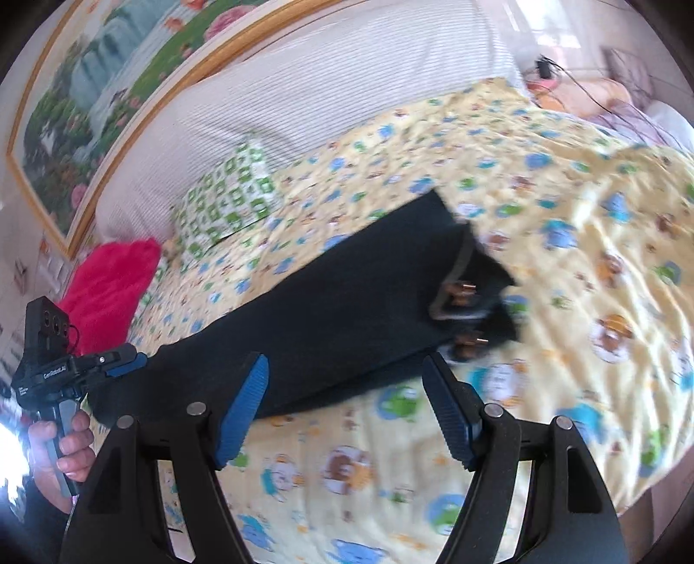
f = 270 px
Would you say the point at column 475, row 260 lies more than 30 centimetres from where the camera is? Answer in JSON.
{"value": false}
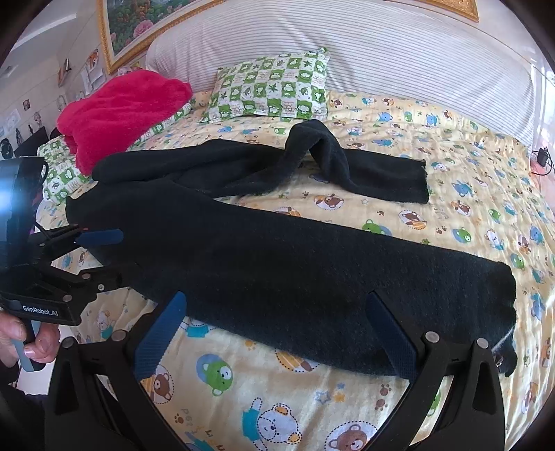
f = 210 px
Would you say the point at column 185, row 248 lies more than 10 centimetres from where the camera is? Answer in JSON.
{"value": true}
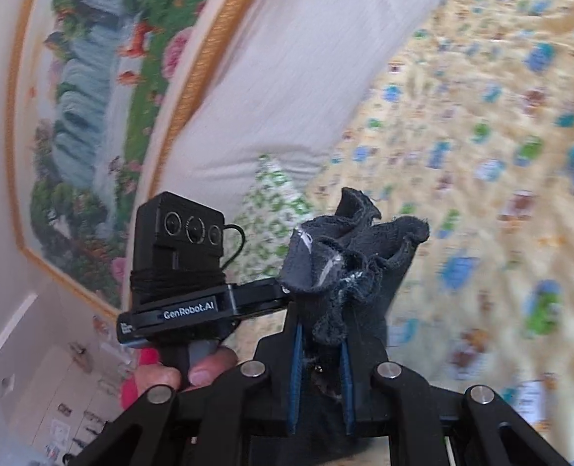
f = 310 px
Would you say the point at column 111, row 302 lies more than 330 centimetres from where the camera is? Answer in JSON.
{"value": false}
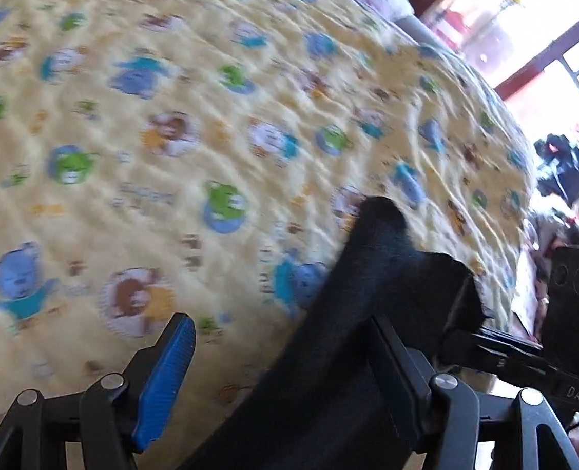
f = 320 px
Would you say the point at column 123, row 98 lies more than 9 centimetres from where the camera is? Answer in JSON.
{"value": true}
